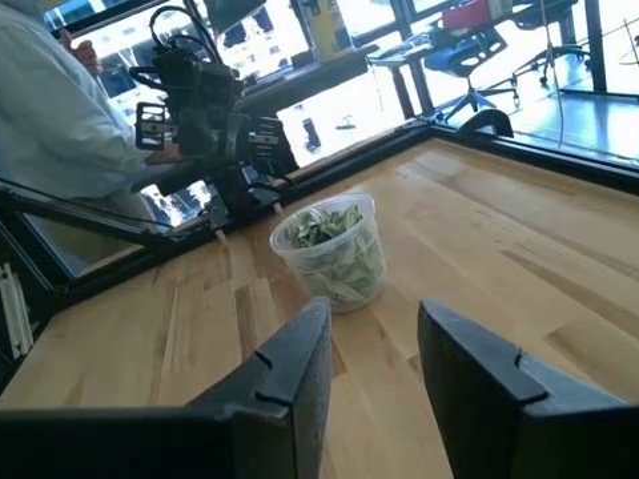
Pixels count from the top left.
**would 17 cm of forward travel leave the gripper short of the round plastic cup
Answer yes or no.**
Yes

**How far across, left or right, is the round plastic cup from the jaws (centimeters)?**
left: 0.8

